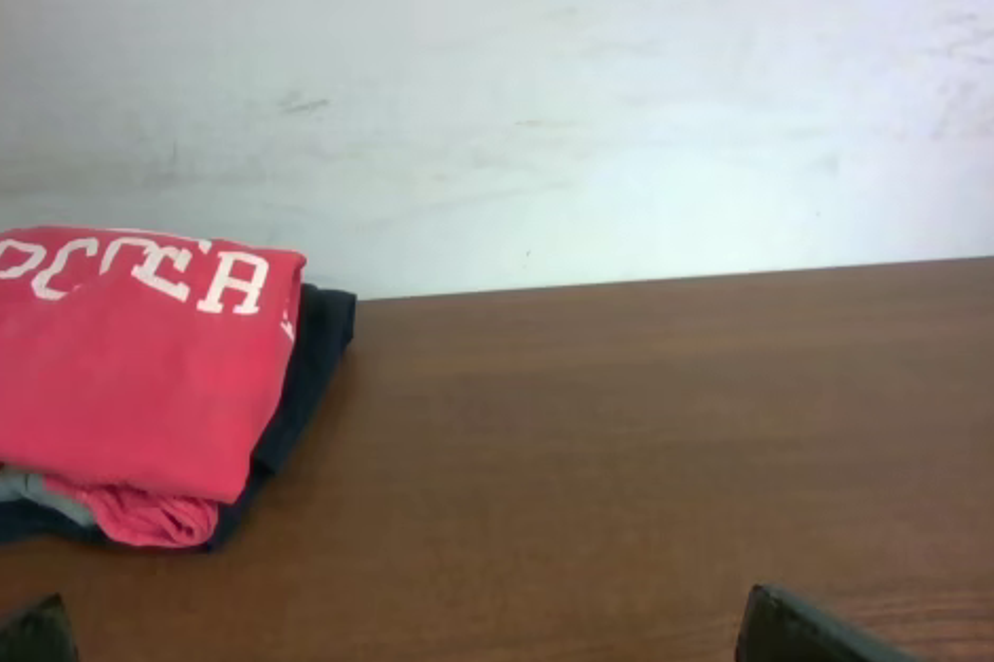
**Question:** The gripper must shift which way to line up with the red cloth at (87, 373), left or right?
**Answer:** It's left for the red cloth at (87, 373).

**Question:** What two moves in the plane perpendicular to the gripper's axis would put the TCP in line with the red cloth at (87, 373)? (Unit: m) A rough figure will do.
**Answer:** Shift 0.16 m left and 0.08 m down.

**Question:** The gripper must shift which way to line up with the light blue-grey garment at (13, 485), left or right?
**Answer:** It's left for the light blue-grey garment at (13, 485).

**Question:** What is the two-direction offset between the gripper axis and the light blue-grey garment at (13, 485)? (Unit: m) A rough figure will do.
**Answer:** Go 0.20 m left and 0.13 m down.

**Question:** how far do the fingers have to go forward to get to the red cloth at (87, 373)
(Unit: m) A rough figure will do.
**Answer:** The red cloth at (87, 373): 0.24 m.

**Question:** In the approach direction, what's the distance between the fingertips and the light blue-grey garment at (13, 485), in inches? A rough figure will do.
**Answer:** The light blue-grey garment at (13, 485): 8 in.

